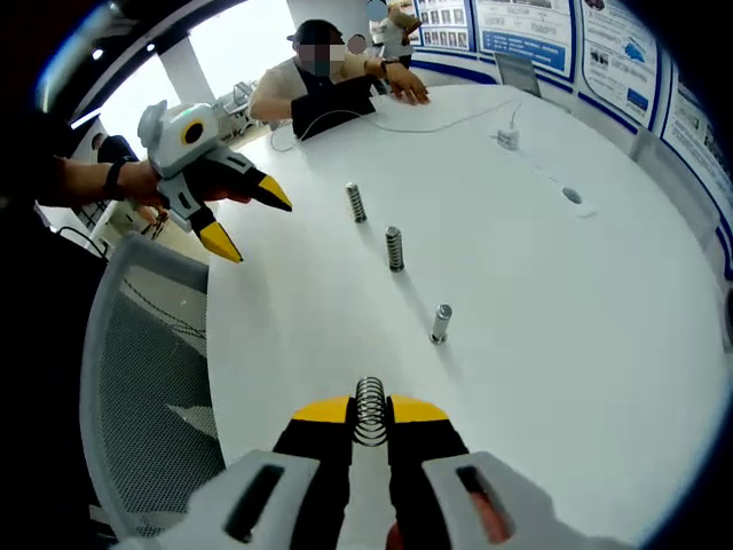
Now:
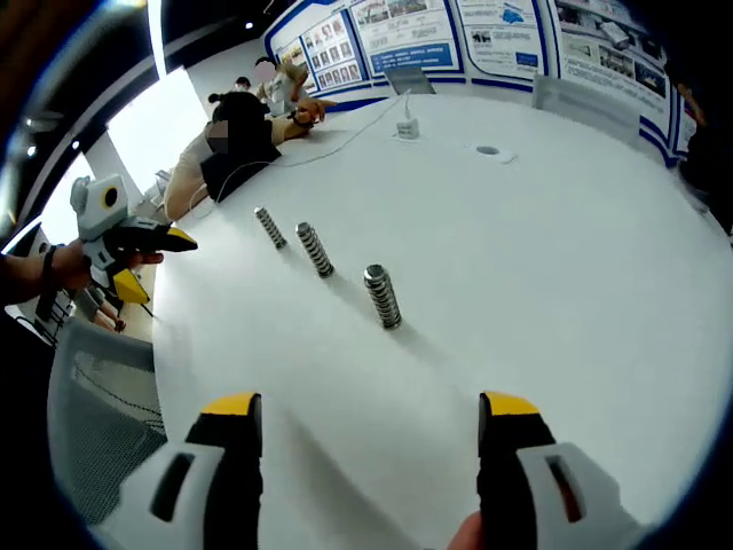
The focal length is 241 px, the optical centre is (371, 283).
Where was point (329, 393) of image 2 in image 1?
[370, 374]
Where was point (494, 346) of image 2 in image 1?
[501, 387]
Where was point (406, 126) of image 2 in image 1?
[506, 136]
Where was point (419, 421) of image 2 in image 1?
hidden
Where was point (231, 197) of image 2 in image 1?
[317, 139]
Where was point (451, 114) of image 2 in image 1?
[552, 132]
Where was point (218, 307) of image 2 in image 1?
[286, 258]
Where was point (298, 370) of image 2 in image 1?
[350, 346]
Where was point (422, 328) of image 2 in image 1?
[458, 350]
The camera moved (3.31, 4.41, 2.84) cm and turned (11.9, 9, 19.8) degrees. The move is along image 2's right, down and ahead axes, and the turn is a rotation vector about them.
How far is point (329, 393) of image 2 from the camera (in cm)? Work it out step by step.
In image 1: (370, 374)
Lens distortion: too large to triangulate
Depth by eye: about 15.5 cm
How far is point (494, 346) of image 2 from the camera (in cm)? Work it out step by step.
In image 1: (501, 387)
Lens distortion: too large to triangulate
Depth by eye: about 14.7 cm
